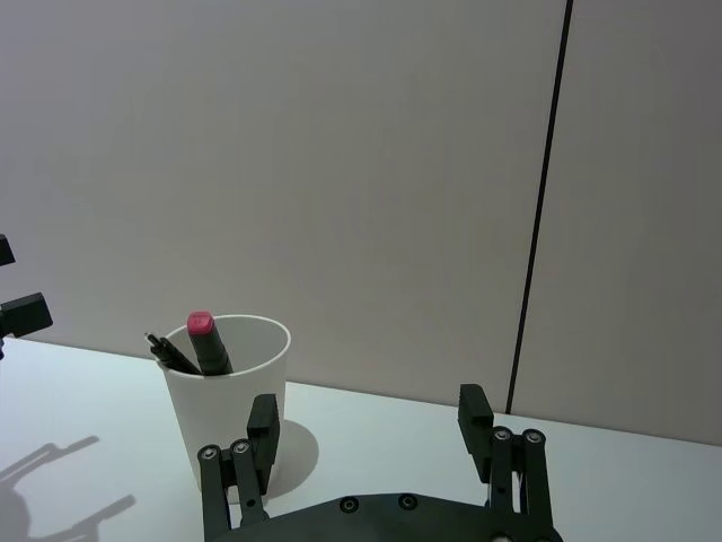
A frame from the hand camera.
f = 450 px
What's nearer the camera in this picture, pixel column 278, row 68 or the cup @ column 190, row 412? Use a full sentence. Of pixel column 278, row 68 and the cup @ column 190, row 412, the camera is closer to the cup @ column 190, row 412.
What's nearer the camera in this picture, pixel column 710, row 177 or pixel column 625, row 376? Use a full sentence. Of pixel column 710, row 177 and pixel column 625, row 376, the camera is closer to pixel column 710, row 177.
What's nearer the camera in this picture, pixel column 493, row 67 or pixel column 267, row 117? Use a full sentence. Of pixel column 493, row 67 and pixel column 267, row 117, the camera is closer to pixel column 493, row 67.
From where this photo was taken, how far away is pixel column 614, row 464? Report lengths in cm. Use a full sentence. From the lens, pixel column 614, row 464 is about 35.7 cm away.
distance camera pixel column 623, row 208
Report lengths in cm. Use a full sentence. The distance between the lens and pixel column 623, row 208 is 33.9 cm.
